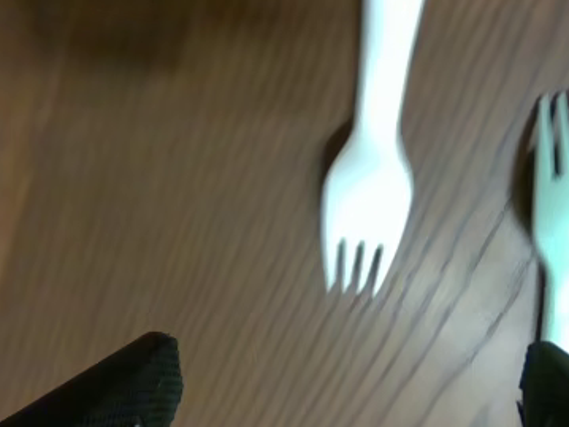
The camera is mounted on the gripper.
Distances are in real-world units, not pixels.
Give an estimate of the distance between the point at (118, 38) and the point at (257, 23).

roughly 4.2cm

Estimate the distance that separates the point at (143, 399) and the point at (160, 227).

roughly 9.8cm

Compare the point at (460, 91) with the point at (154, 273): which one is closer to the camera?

the point at (460, 91)

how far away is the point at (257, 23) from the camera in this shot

roughly 14.9cm

